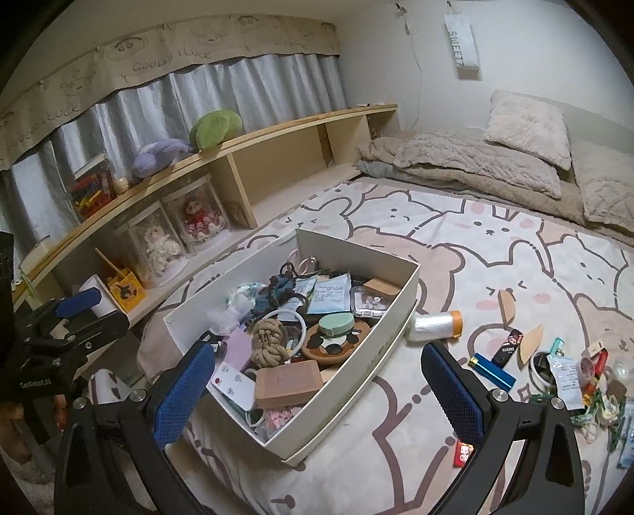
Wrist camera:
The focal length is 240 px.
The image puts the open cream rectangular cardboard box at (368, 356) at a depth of 0.27 meters.
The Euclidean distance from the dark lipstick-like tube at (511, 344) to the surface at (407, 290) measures 0.20 meters.
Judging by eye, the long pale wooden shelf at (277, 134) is 0.68 meters from the camera.
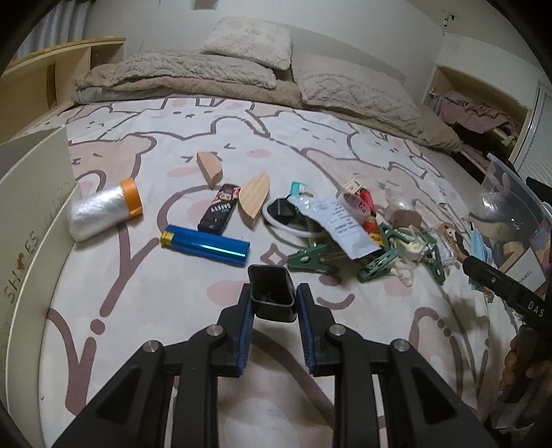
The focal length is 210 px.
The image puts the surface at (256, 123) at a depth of 0.45 meters.
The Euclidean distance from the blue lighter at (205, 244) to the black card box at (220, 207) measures 0.05 meters.
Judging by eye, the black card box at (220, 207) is 0.22 meters from the camera.
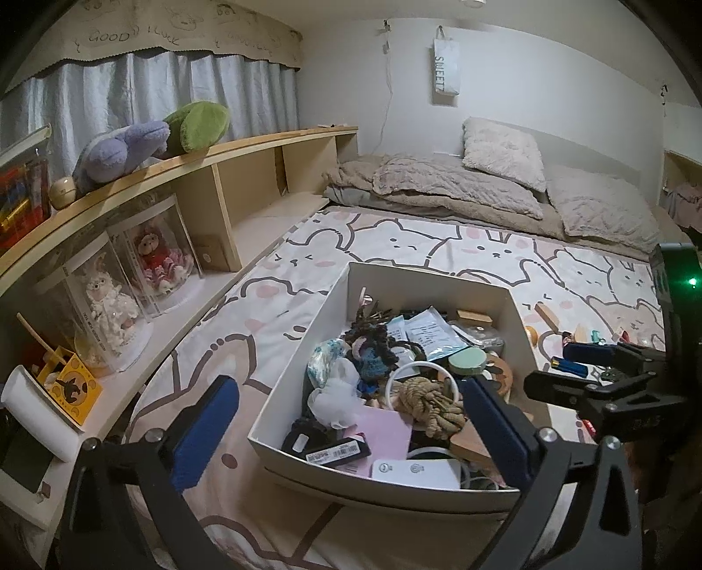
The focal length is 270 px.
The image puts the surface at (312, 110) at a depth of 1.19 meters.
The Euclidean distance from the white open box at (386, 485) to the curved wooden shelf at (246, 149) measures 0.63 meters.
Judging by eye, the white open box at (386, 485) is 0.16 meters from the camera.
